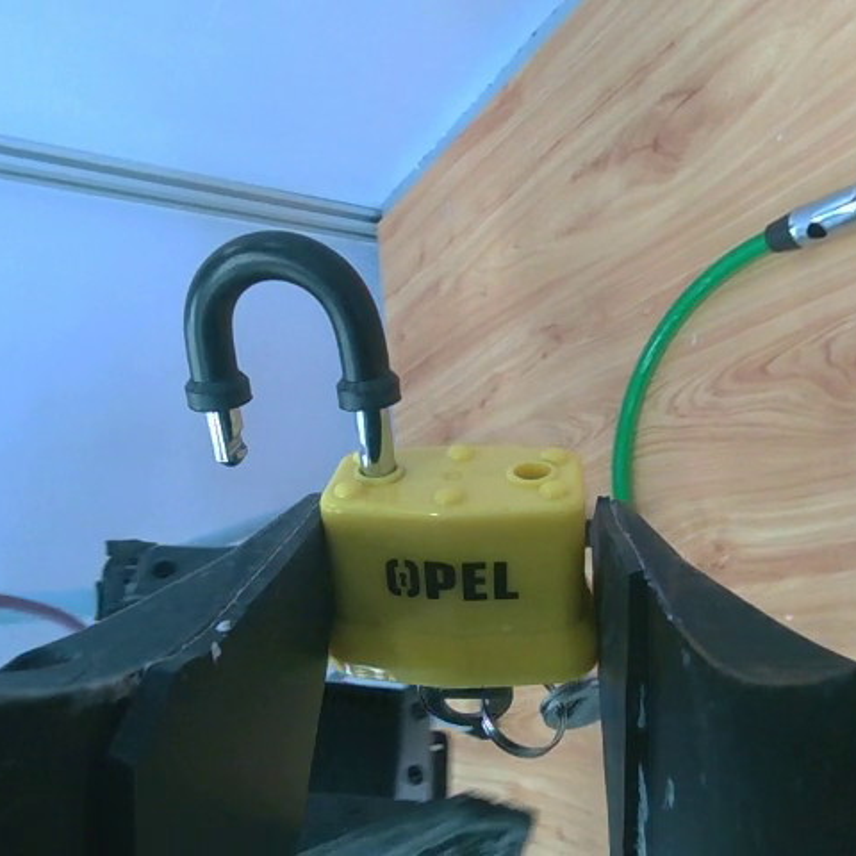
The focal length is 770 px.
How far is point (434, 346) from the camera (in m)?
0.764
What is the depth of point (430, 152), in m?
0.791
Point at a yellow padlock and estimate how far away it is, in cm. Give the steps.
Position in the image: (453, 534)
Edges: (335, 576), (584, 559)
Size in the image = sqrt((584 - 335)**2 + (576 - 559)**2) = 250 px
True size ~ 4.1 cm
Depth = focal length * true size / size in the image = 770 * 4.1 / 250 = 12.6 cm
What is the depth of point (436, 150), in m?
0.780
